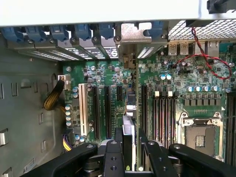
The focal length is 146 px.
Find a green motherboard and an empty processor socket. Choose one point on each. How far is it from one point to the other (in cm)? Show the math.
Green motherboard: at (110, 73), depth ≈ 24.4 cm
Empty processor socket: at (201, 136), depth ≈ 24.5 cm
Offset across the image ≈ 18.8 cm
Depth offset = 24.5 - 24.4 = 0.1 cm
Total distance = sqrt(offset across the image^2 + depth offset^2) = sqrt(18.8^2 + 0.1^2) = 18.8 cm
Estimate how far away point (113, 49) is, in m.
0.161
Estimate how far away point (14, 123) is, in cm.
14.4
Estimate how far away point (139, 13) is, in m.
0.088
